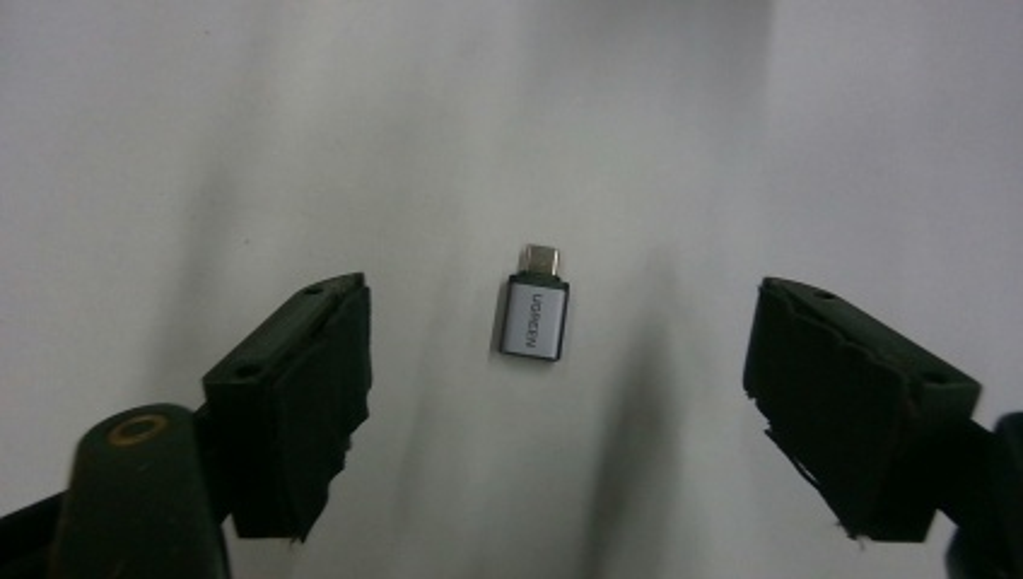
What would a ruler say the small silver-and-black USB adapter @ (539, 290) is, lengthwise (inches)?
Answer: roughly 1.0 inches
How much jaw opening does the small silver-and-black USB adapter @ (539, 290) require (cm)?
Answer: roughly 1.3 centimetres
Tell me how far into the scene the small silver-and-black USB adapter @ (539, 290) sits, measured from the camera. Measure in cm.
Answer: roughly 12.1 centimetres
